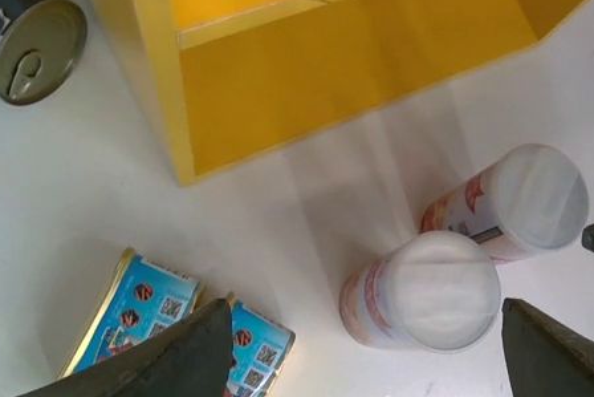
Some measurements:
**Would the tin located at [147, 299] sit on the right once the photo is rotated through 180 degrees?**
Yes

**Which side, left or right, should the arm veer to deliberately nudge the white-lidded tube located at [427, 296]?**
Right

